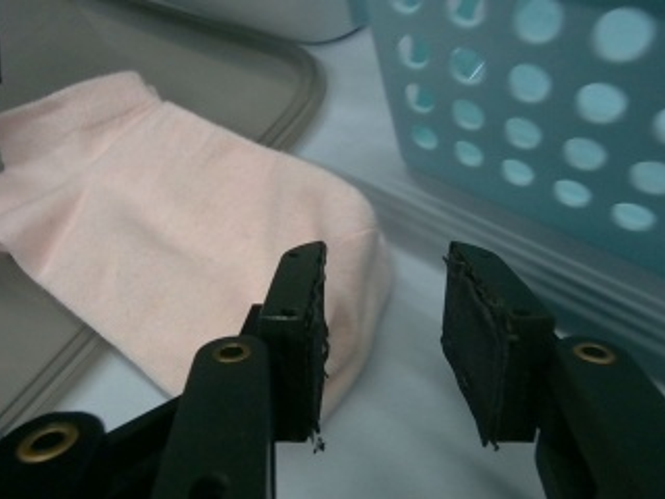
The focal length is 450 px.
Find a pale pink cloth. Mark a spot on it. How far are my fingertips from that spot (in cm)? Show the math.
Where the fingertips would meet: pixel (383, 284), depth ≈ 11.2 cm
Pale pink cloth: pixel (142, 208), depth ≈ 16.1 cm
Forward = object depth − fingertip depth = 16.1 − 11.2 = 4.9 cm
Right of the fingertips ≈ -8.2 cm
Down from the fingertips ≈ -2.3 cm
Total distance = √(forward² + right² + down²) = √(4.9² + (-8.2)² + (-2.3)²) = 9.8 cm
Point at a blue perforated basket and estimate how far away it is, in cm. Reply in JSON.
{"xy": [595, 109], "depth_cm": 9.2}
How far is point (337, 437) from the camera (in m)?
0.12
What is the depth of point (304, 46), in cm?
20.9
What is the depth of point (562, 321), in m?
0.12
